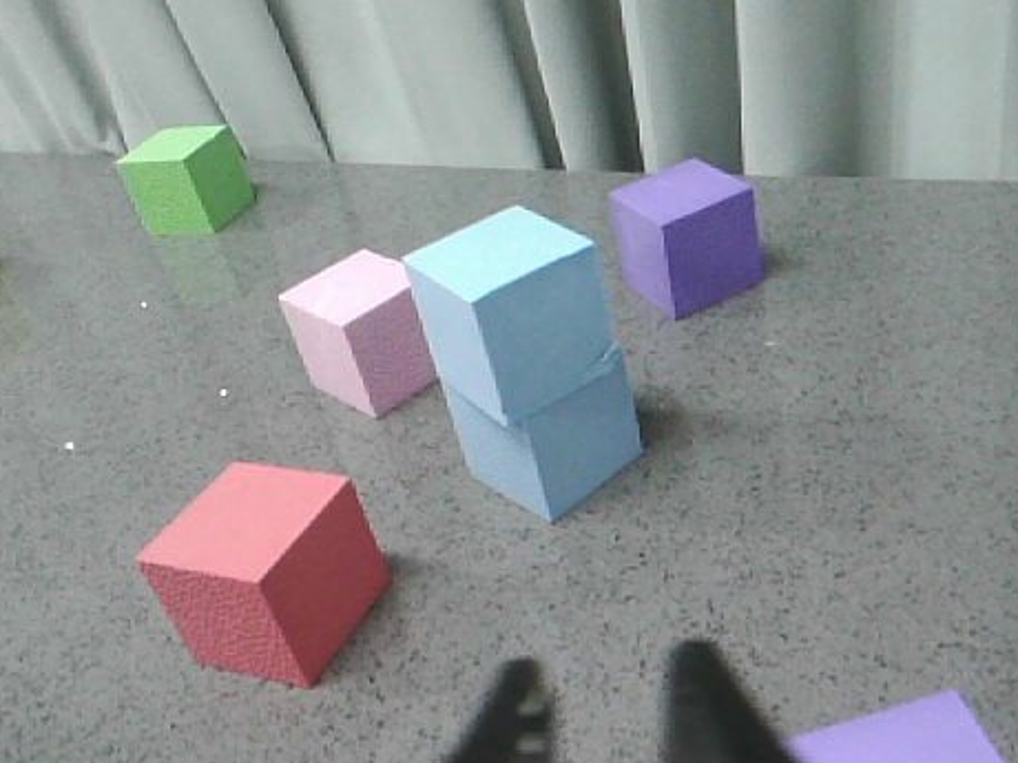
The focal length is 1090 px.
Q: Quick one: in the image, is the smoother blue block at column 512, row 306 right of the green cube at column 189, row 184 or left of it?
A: right
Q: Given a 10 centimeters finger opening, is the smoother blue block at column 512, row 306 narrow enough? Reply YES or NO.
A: YES
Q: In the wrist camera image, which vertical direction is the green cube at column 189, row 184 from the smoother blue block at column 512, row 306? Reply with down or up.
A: up
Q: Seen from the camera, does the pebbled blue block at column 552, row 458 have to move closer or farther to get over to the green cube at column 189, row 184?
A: farther
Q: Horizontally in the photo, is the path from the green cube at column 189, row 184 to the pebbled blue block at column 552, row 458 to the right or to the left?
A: right
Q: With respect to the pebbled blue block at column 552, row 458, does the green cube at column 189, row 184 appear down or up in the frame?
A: up
